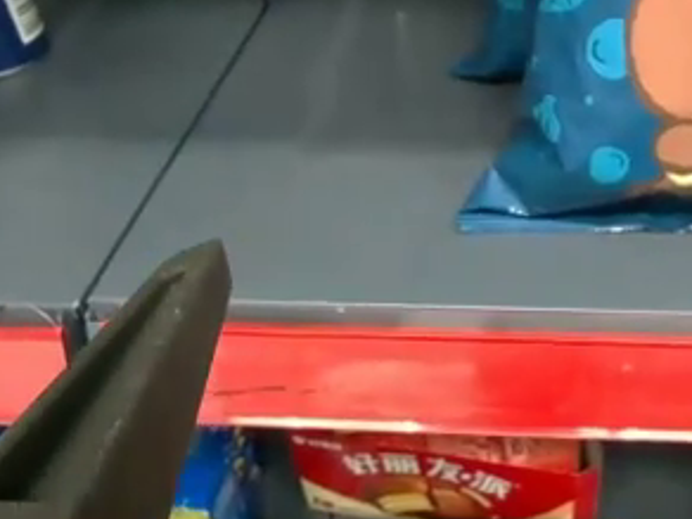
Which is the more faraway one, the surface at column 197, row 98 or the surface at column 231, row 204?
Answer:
surface at column 197, row 98
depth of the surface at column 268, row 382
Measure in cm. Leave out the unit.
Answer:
29.8
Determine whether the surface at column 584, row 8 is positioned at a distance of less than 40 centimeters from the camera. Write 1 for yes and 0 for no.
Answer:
1
